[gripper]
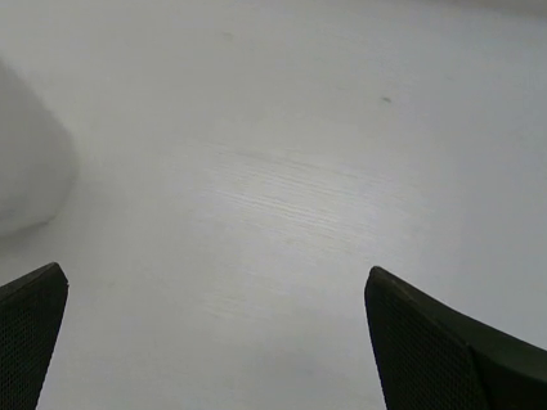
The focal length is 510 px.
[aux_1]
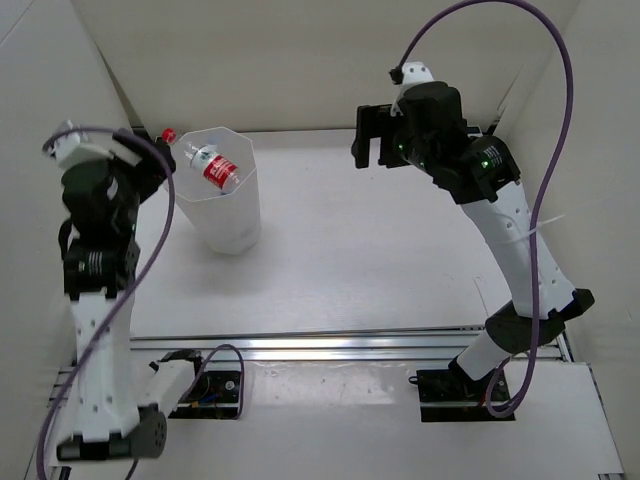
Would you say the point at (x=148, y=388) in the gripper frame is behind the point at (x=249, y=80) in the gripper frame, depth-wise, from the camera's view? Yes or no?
No.
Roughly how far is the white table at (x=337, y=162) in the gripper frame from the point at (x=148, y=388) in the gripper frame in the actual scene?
32.4 centimetres.
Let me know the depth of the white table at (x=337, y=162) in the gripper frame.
57.5 centimetres.
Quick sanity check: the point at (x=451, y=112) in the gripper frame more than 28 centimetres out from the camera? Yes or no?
Yes.
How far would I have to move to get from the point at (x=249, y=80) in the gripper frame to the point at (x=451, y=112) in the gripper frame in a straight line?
23.4 centimetres.
